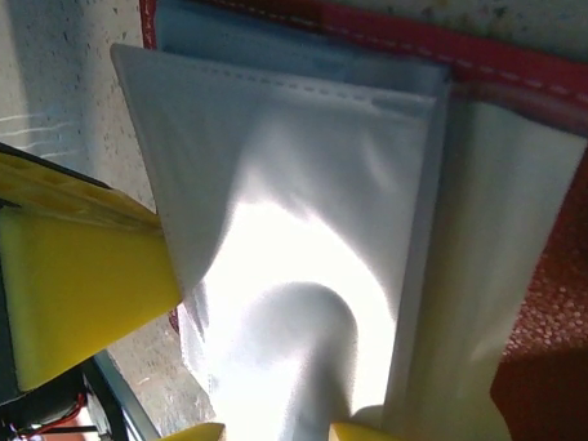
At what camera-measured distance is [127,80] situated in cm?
10.4

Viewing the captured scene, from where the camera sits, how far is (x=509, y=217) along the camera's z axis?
0.061 metres

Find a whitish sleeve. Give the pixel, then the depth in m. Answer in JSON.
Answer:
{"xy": [295, 204], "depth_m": 0.083}

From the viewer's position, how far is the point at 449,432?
0.076 meters

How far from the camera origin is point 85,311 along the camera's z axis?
0.095 m

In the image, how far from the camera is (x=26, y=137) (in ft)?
1.131

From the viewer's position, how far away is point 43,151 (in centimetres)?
30.7

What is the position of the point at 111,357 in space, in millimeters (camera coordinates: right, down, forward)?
(-117, 88, 313)

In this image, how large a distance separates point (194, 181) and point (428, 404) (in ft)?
0.193

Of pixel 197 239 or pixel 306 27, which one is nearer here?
pixel 306 27

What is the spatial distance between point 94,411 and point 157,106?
36.2 cm

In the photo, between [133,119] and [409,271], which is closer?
[409,271]

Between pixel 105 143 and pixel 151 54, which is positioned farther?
pixel 105 143

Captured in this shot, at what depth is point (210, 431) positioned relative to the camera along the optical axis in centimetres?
8.1

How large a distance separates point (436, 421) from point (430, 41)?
55 mm

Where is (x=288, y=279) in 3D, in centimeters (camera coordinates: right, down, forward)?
(-0.1, 1.1, 9.1)

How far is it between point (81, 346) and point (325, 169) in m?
0.059

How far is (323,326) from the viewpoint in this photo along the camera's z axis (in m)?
0.088
